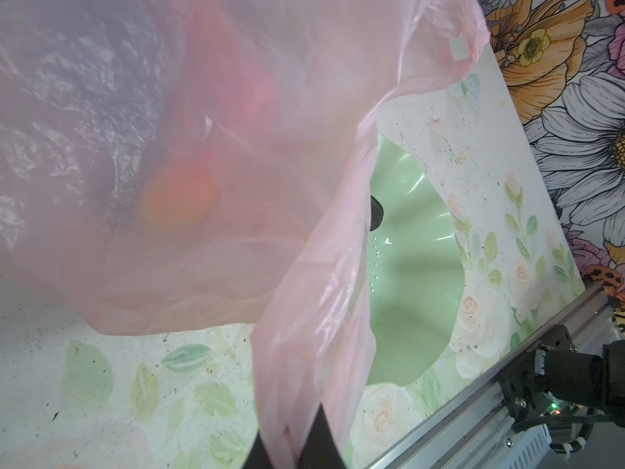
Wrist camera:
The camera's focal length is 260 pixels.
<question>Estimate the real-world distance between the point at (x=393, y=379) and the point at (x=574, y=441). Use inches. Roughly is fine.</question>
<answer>17 inches.</answer>
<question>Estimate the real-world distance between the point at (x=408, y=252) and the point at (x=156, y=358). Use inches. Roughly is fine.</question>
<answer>11 inches.</answer>
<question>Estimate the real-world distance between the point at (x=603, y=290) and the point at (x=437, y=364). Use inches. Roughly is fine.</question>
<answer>20 inches.</answer>
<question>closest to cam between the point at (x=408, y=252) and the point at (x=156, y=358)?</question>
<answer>The point at (x=156, y=358).</answer>
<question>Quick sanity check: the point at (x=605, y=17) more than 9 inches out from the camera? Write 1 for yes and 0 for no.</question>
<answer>1</answer>
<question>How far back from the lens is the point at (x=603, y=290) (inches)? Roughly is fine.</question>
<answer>23 inches.</answer>
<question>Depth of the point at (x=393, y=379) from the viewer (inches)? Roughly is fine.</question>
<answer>9 inches.</answer>
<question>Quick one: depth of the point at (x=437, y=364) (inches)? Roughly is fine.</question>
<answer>13 inches.</answer>
